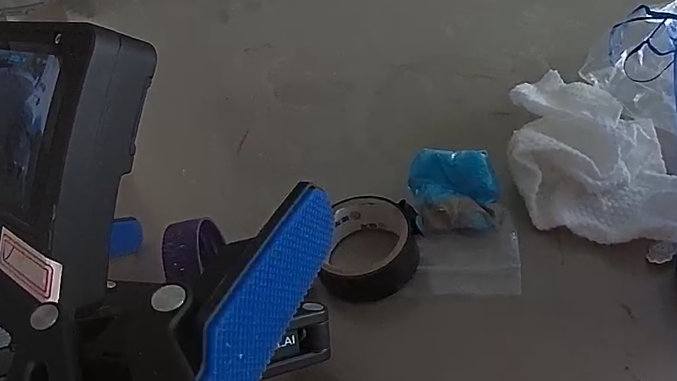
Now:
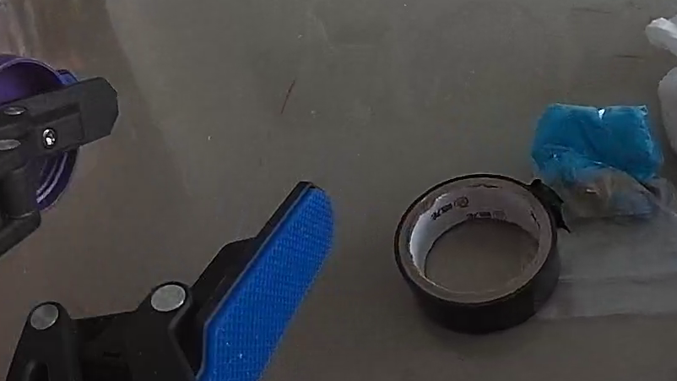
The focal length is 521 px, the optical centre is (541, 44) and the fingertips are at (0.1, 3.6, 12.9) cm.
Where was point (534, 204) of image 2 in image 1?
[401, 217]
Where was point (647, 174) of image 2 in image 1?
[486, 200]
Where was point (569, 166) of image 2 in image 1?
[430, 192]
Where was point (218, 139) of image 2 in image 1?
[189, 174]
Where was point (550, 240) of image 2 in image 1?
[406, 241]
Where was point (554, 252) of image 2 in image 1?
[410, 249]
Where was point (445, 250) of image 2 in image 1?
[343, 248]
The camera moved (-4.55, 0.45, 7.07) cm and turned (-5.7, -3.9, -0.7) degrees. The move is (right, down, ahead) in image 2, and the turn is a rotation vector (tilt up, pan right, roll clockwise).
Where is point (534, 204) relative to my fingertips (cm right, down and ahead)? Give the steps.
Match in image 1: (401, 217)
Lens distortion: too large to triangulate
Depth ≈ 15.0 cm
Right of the camera = (x − centre x) × depth ÷ focal length = (534 − 541) × 15.0 ÷ 521 = -0.2 cm
Down from the camera = (y − centre y) × depth ÷ focal length = (204 − 44) × 15.0 ÷ 521 = 4.6 cm
From the fingertips = (right, down, depth) − fingertips = (-0.2, 4.6, 15.0) − (0.1, 3.6, 12.9) = (-0.3, 1.0, 2.1) cm
If I closed now, would that point be between the fingertips? no
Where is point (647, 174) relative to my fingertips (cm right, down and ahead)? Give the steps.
Match in image 1: (486, 200)
Lens distortion: small
Corrected for the turn = (486, 200) rotated by (5.7, 3.9, 0.7) degrees = (521, 144)
Parallax in x = 521 − 647 = -126 px
Pixels from centre = 521 − 541 = -20 px
Depth = (focal length × move right − pixels from centre × move ahead) ÷ parallax = (521 × (-4.55) − (-20) × 7.07) ÷ (-126) = (-2370.55 − (-141.4)) ÷ (-126) = -2229.15 ÷ (-126) = 17.7 cm
Right of the camera ≈ 3.8 cm
Down from the camera ≈ 4.6 cm
From the fingertips = (right, down, depth) − fingertips = (3.8, 4.6, 17.7) − (0.1, 3.6, 12.9) = (3.7, 1.0, 4.8) cm
If I closed now, would that point be between the fingertips? no
